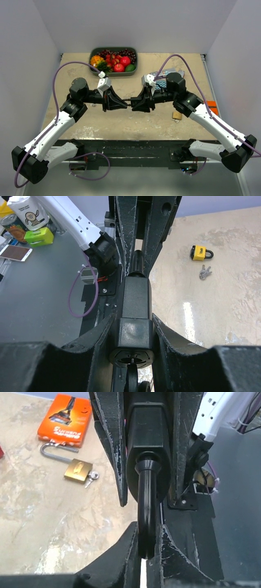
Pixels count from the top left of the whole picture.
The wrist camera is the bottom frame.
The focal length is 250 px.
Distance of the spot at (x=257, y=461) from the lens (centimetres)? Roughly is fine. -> roughly 71 centimetres
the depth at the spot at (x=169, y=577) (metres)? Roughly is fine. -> roughly 0.07 metres
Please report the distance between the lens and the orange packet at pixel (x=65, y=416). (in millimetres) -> roughly 652 millimetres
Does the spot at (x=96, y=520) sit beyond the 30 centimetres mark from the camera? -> yep
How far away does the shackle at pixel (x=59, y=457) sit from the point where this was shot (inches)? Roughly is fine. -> roughly 23 inches
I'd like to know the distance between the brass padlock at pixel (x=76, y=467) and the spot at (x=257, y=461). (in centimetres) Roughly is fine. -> roughly 53 centimetres
